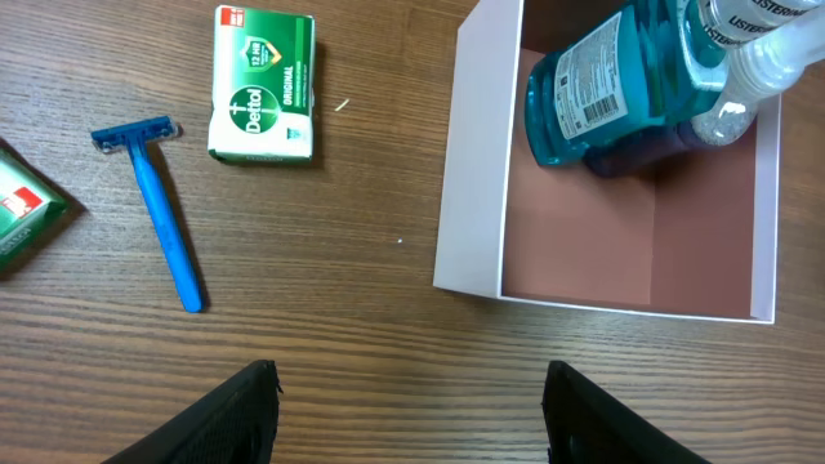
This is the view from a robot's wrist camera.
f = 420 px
**Suppose a calibration error shifted a marker from the teal bottle at (637, 77) to the blue razor at (130, 135). In which direction is the shift, right or left? Format: JSON**
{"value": "left"}

**Should a centred tool travel towards or away from the right side of the frame to grab the blue razor at (130, 135)? Format: JSON**
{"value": "away from"}

**For a grab at the centre of this view, which way should the robot correct to get the teal bottle at (637, 77), left or right? Format: JSON**
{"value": "right"}

